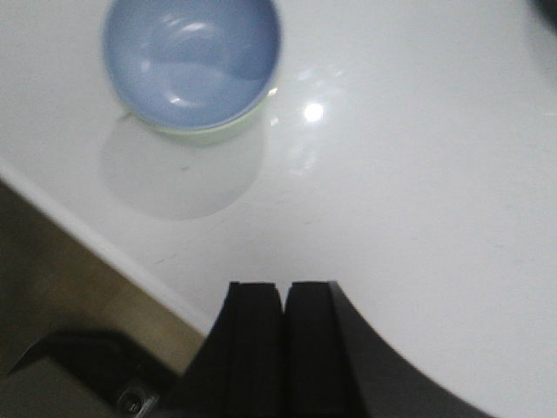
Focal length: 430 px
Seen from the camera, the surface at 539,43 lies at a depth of 43 centimeters.
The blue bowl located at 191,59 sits 40 centimeters from the camera.
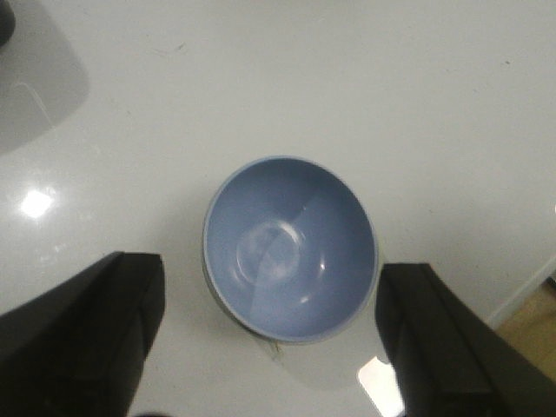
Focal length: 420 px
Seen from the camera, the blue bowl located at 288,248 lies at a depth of 37 centimeters.
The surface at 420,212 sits 40 centimeters from the camera.
